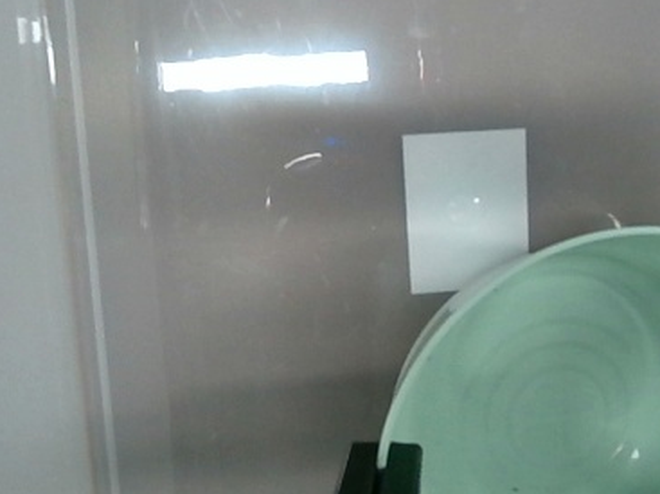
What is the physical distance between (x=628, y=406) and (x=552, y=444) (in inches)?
0.99

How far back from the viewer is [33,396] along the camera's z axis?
0.20 metres

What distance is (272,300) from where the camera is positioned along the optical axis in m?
0.20

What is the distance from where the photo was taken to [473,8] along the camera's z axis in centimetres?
18.7

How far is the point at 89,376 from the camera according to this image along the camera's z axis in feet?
0.67

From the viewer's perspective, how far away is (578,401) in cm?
19.8

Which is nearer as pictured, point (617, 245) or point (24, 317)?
point (617, 245)

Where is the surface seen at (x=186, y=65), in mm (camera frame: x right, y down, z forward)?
(-37, -48, 192)

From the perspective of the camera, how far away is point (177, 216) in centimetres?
19.8

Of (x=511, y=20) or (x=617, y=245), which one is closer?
(x=617, y=245)

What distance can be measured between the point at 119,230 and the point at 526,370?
0.394ft

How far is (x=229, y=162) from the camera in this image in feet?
0.64

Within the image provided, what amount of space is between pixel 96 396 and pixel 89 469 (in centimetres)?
2.1

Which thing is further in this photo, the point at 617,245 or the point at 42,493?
the point at 42,493

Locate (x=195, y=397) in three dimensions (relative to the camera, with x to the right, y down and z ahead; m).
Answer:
(-0.038, 0.043, 0.206)

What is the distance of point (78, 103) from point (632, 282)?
15.7 cm

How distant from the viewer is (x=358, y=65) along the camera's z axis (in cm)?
19.1

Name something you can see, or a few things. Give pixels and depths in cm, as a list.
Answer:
- bowl [635, 421]: 19.7 cm
- tray floor [205, 259]: 20.0 cm
